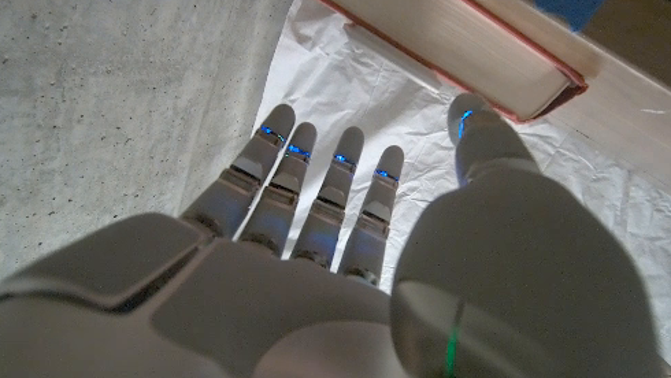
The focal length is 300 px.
Measured from the camera, the spot at pixel (29, 76) sits behind the red notebook at (469, 34) by 23.7 cm.
Relative to the camera, the spot at pixel (345, 102) is deeper than the spot at pixel (91, 81) by 42.1 cm.
The depth at the spot at pixel (493, 29) is 16.4 cm.
